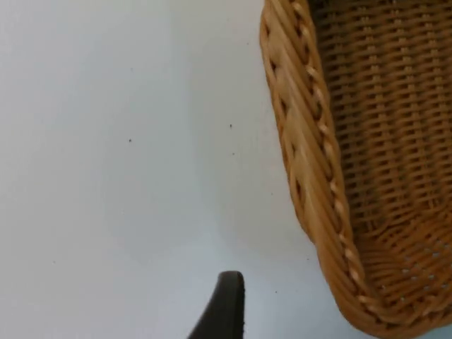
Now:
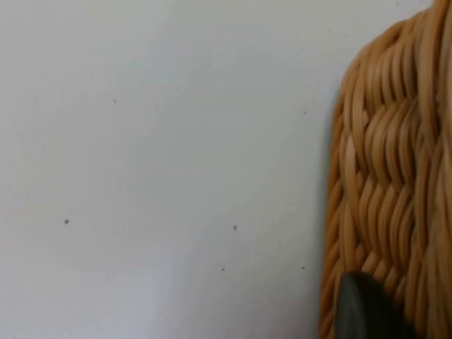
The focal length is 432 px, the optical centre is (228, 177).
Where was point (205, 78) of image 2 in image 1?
[188, 32]
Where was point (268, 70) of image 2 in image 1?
[227, 15]
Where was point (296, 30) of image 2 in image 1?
out of view
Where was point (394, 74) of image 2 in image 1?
out of view
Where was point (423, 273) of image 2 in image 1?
on the gripper
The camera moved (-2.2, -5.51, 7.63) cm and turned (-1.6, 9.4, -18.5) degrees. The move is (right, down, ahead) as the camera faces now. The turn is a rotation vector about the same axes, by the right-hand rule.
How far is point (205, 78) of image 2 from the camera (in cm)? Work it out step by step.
Match in image 1: (188, 32)
Lens distortion: small
With the camera's turn undone = (188, 32) rotated by (1.6, -9.4, 18.5) degrees = (168, -1)
Shift in y = -1 - 78 = -79 px
Pixels from centre = -1 - 177 = -178 px
Depth = (focal length * move down - pixels from centre * move ahead) / shift = (432 * (-5.51) - (-178) * 7.63) / (-79) = (-2380.32 - (-1358.14)) / (-79) = -1022.18 / (-79) = 12.9 cm
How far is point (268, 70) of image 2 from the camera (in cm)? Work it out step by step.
Match in image 1: (227, 15)
Lens distortion: small
With the camera's turn undone = (227, 15) rotated by (1.6, -9.4, 18.5) degrees = (211, -3)
Shift in y = -3 - 70 = -73 px
Pixels from centre = -3 - 177 = -180 px
Depth = (focal length * move down - pixels from centre * move ahead) / shift = (432 * (-5.51) - (-180) * 7.63) / (-73) = (-2380.32 - (-1373.4)) / (-73) = -1006.92 / (-73) = 13.8 cm
